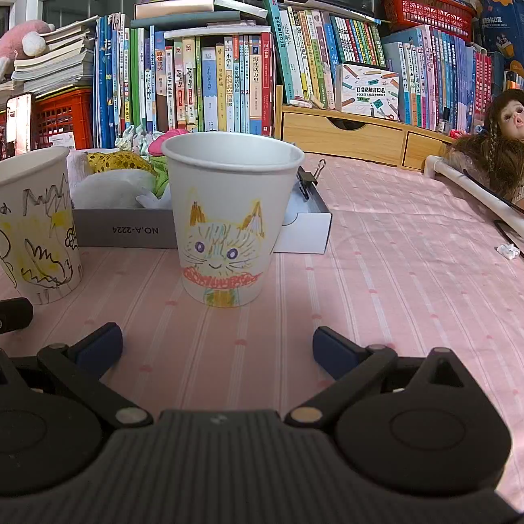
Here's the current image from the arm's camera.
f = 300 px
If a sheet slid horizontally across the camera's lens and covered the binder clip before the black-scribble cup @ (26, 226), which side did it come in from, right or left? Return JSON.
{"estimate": "right"}

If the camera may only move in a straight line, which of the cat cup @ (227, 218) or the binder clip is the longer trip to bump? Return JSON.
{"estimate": "the binder clip"}

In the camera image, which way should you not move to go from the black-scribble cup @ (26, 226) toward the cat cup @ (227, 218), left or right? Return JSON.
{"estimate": "left"}

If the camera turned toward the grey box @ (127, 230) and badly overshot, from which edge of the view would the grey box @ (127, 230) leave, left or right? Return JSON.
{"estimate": "right"}

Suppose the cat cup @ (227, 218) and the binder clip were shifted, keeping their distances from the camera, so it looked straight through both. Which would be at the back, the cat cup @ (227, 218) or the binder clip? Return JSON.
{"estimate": "the binder clip"}

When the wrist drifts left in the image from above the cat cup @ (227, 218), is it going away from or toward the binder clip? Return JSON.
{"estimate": "away from"}

